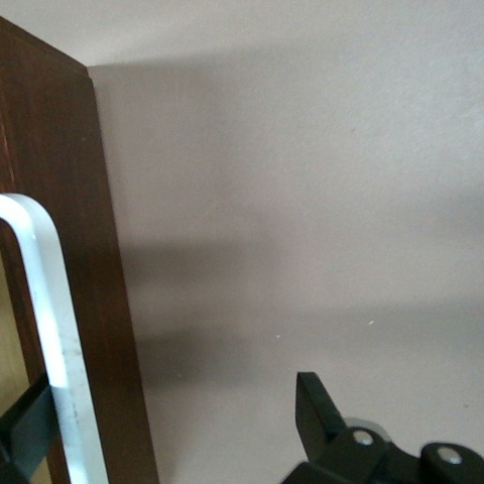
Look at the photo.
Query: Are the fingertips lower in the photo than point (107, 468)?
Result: No.
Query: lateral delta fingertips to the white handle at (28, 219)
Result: That's 48 mm to the left.
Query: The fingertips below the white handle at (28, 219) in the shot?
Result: Yes.
